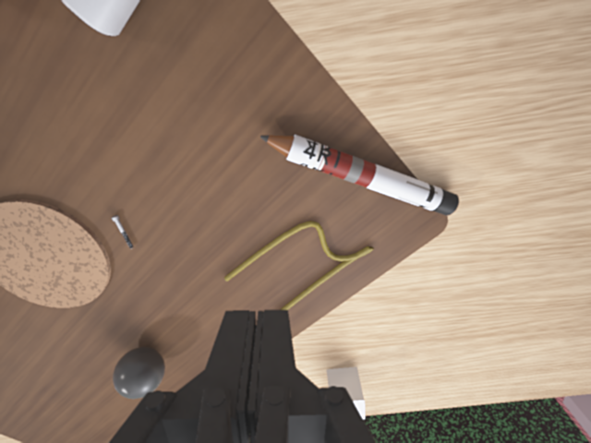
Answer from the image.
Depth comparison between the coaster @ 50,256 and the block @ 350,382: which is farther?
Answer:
The block
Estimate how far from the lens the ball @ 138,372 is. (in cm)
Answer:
24.5 centimetres
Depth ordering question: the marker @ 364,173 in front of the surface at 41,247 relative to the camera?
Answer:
Yes
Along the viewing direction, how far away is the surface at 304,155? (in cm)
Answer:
18.1 centimetres
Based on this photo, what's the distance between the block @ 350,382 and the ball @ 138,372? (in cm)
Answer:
18.0 centimetres
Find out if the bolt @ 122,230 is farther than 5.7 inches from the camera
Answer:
Yes
